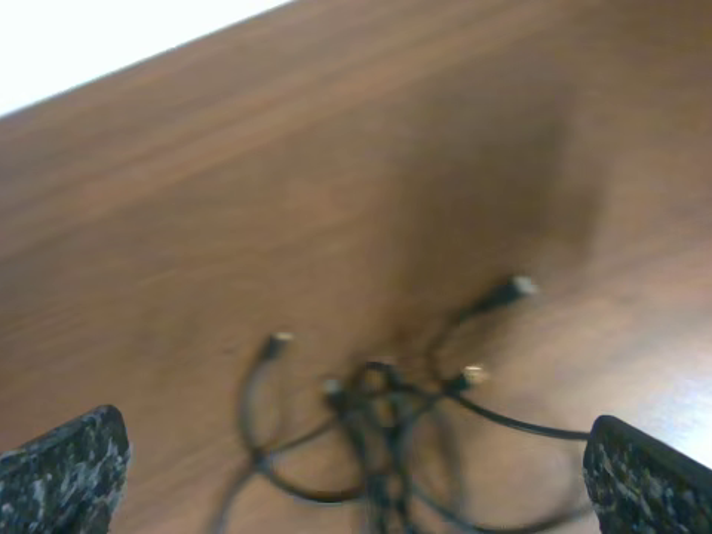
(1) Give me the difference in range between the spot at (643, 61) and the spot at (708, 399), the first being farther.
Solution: about 3.5 inches
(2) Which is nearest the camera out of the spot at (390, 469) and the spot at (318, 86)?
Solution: the spot at (390, 469)
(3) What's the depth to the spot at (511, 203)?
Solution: about 17.6 inches
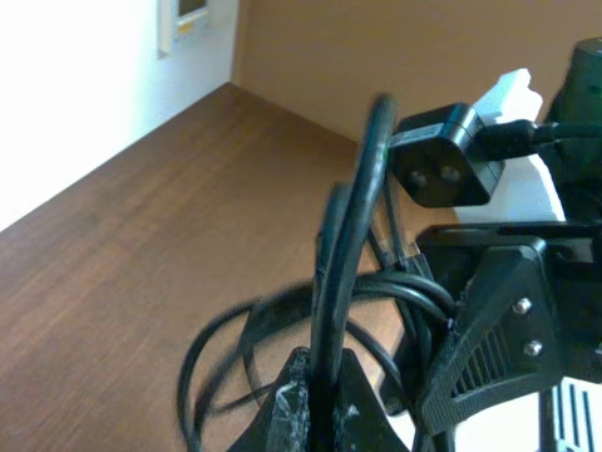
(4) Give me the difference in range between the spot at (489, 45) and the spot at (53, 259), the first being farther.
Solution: about 4.7 inches
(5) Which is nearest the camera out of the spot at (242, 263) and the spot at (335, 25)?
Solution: the spot at (242, 263)
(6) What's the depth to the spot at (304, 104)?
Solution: about 34.7 inches
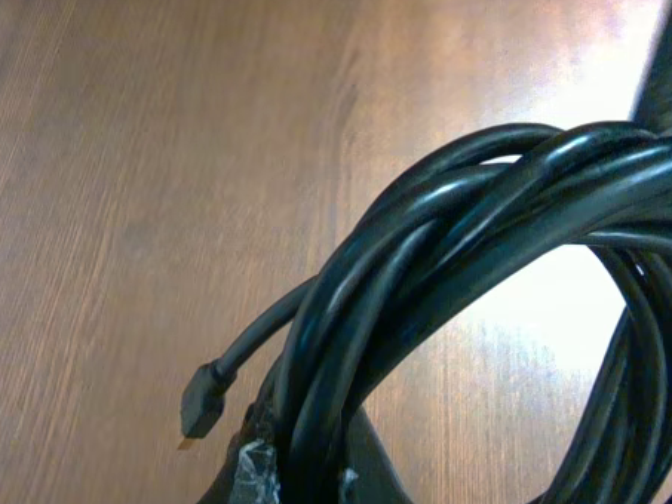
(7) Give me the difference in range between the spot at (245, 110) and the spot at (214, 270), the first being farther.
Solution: about 2.4 inches
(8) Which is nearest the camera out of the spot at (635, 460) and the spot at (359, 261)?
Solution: the spot at (359, 261)
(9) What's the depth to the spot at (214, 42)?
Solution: about 17.3 inches
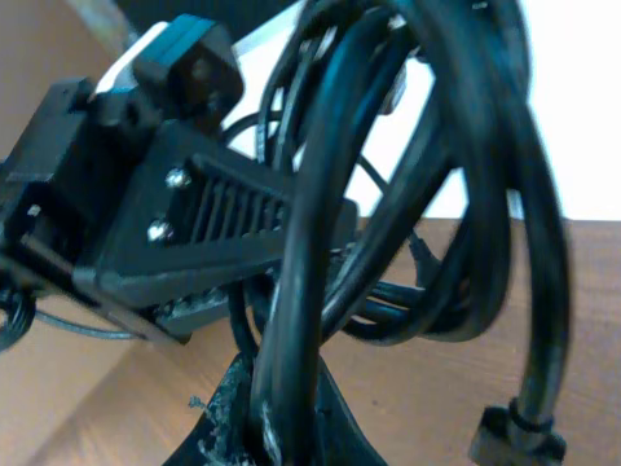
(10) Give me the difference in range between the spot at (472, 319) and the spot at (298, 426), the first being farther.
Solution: about 0.9 inches
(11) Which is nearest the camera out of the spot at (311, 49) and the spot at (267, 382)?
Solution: the spot at (267, 382)
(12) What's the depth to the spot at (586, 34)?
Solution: about 15.9 inches
